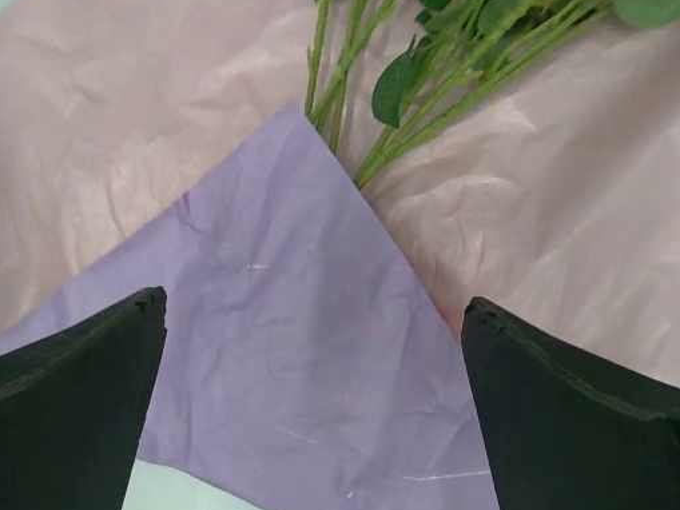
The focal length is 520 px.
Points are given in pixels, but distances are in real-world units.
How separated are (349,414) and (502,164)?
15.9 cm

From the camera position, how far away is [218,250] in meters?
0.296

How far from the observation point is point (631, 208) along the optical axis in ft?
0.858

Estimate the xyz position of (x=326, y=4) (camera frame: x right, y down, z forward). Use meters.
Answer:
(-0.008, -0.150, 0.309)

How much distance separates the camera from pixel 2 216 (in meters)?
0.365

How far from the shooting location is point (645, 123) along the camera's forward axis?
0.865 feet

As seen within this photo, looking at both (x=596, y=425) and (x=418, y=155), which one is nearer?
(x=596, y=425)

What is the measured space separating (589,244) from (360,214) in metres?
0.116

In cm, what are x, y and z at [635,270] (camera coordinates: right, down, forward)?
(14.4, 0.7, 26.0)

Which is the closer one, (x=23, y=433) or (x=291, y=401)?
(x=23, y=433)

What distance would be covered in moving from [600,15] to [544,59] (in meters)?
0.033

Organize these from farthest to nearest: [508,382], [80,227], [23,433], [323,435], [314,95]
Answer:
1. [80,227]
2. [314,95]
3. [323,435]
4. [508,382]
5. [23,433]

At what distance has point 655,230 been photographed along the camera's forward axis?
25.9cm

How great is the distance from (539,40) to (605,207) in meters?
0.092

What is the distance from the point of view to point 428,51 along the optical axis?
0.281 metres

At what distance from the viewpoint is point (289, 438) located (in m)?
0.298

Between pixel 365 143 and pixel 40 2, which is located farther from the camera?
pixel 40 2

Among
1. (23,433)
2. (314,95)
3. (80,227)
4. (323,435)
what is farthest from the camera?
(80,227)

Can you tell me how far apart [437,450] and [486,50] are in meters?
0.200

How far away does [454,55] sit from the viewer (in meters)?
0.282

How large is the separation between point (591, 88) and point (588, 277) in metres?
0.100

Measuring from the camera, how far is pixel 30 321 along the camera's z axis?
33.1cm

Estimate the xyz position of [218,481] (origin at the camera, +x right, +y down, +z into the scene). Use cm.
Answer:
(-7.2, 13.3, 30.7)
